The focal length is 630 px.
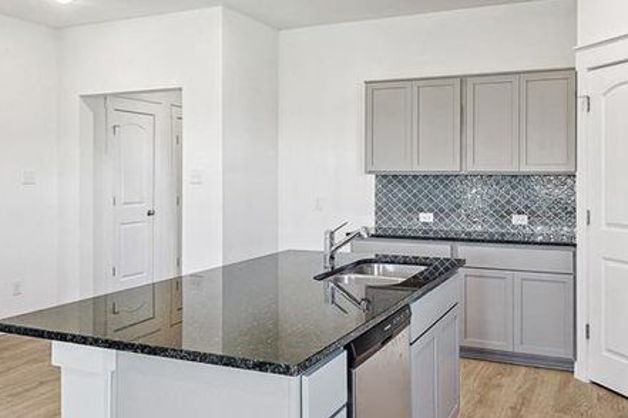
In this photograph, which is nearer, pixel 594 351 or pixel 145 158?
pixel 594 351

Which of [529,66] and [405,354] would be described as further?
[529,66]

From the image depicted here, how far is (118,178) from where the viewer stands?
19.5 ft

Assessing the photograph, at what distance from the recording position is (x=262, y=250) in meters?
5.51

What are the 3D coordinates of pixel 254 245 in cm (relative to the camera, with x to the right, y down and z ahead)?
(-50, 30, 537)

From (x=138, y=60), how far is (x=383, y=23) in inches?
82.9

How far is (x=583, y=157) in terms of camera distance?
12.7 ft

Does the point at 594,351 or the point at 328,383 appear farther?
the point at 594,351

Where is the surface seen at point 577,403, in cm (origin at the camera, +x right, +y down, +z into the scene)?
(153, 112, 365)

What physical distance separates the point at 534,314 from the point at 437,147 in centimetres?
142

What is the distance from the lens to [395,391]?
224 cm

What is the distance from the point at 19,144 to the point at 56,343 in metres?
4.02

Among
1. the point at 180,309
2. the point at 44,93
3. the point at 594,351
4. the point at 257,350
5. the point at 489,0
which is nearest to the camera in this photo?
the point at 257,350

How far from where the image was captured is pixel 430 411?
2740mm

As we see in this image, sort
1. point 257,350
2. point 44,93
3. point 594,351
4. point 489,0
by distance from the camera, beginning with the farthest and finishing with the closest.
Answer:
1. point 44,93
2. point 489,0
3. point 594,351
4. point 257,350

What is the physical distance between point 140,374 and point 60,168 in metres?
4.40

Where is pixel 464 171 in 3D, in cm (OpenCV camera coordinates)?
(115, -29, 470)

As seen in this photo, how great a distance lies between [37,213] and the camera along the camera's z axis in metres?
5.60

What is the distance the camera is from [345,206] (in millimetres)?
5458

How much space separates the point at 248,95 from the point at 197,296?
3.16m

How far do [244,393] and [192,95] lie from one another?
3.74 metres

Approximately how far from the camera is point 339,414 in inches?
71.8

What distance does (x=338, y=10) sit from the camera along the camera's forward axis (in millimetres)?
5003
